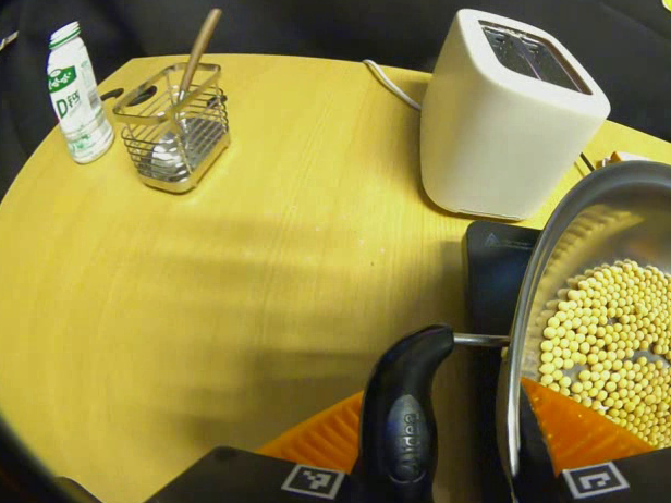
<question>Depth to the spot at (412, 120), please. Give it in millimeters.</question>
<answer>410 mm</answer>
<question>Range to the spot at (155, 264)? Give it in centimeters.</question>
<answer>29.1 cm</answer>
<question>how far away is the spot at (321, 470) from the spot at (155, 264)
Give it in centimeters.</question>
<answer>27.5 cm</answer>
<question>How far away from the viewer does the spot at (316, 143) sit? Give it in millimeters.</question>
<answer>378 mm</answer>
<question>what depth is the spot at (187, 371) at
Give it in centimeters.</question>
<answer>24.5 cm</answer>
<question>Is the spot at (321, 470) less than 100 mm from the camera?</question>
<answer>Yes</answer>
